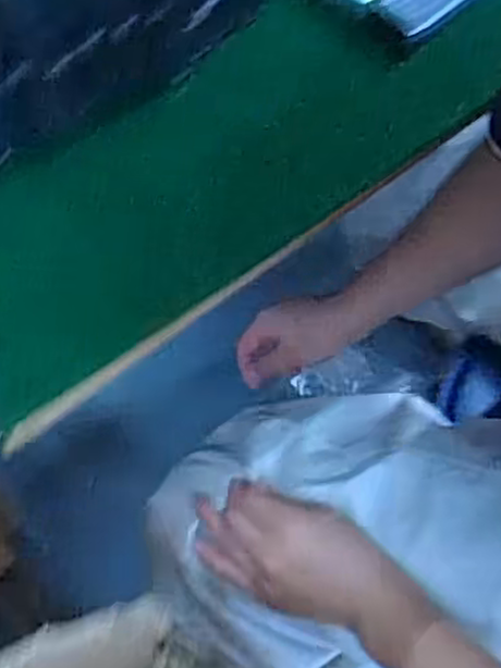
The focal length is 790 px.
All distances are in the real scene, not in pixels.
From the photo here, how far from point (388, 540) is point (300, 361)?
0.161 metres

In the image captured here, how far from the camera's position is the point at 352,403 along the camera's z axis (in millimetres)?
641

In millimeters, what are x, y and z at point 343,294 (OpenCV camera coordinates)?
(70, -32, 608)

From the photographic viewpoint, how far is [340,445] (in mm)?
602

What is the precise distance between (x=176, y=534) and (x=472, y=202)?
1.056 feet

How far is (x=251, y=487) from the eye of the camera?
56.4 centimetres

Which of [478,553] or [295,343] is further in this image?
[295,343]

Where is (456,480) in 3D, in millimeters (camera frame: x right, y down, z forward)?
(133, 93, 543)

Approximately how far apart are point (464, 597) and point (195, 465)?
0.671ft

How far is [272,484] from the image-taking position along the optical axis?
571mm

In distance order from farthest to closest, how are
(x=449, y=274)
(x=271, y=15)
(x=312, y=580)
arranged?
(x=449, y=274), (x=312, y=580), (x=271, y=15)

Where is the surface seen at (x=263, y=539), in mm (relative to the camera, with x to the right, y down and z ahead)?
(7, 128, 526)

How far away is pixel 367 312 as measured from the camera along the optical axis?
24.24 inches

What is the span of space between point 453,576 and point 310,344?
195mm

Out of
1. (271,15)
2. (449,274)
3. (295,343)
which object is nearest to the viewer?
(271,15)

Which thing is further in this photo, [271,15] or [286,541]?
[286,541]

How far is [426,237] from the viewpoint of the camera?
57.7cm

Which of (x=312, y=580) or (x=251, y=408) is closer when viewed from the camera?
(x=312, y=580)

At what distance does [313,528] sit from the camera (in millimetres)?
526

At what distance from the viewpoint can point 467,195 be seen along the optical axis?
0.552 meters

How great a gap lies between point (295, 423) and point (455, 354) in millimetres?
227

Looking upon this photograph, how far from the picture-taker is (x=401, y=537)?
54.9 centimetres
